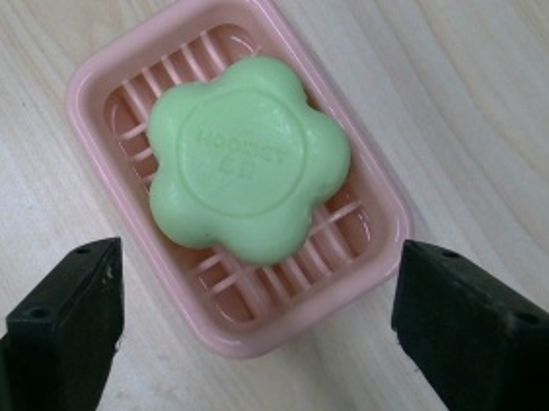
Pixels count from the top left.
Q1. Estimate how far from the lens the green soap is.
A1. The green soap lies at roughly 12.5 cm from the camera.

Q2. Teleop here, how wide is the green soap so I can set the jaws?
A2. The green soap is roughly 6.0 cm across.

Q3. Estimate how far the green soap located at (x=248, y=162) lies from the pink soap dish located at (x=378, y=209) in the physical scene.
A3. The green soap lies at a distance from the pink soap dish of about 5.1 cm.

